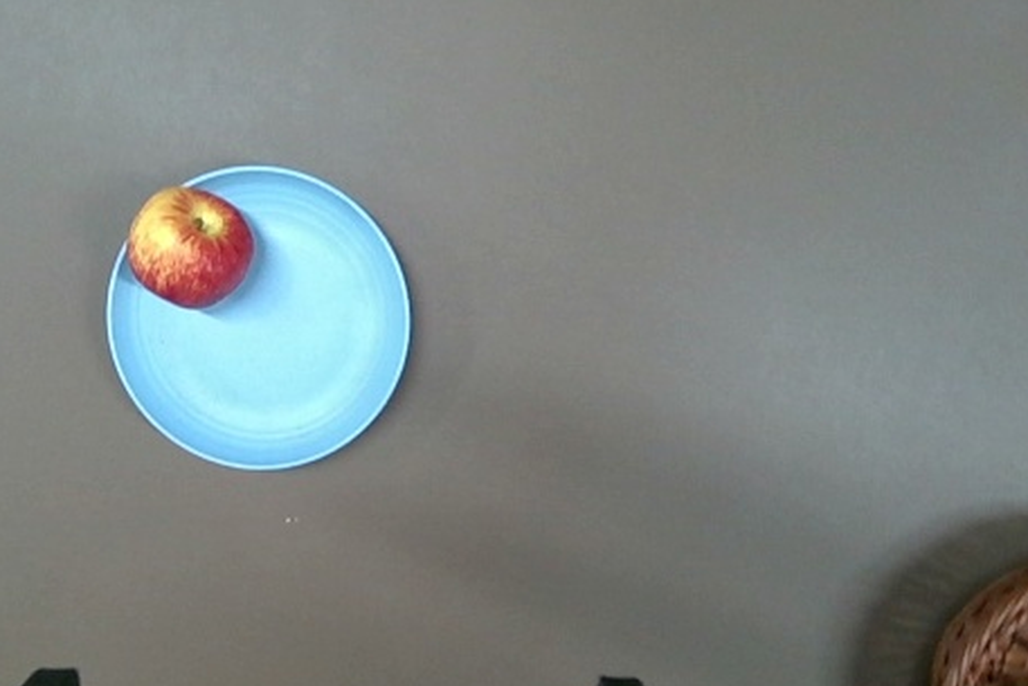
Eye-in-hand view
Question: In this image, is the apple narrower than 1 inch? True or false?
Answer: False.

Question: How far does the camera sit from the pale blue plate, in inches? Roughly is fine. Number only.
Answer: 24

